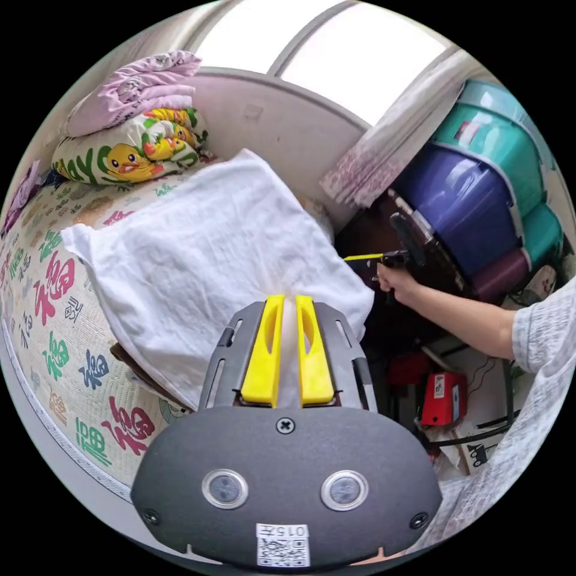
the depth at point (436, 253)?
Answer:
34.6 cm
